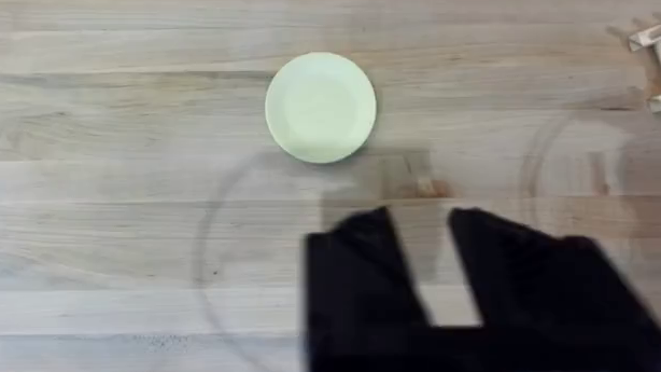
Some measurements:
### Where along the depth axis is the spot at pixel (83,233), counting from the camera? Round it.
41 centimeters

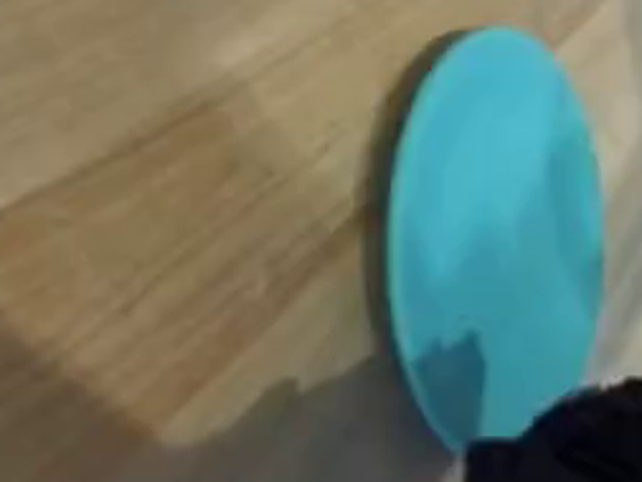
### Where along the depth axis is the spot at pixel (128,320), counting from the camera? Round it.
15 centimeters

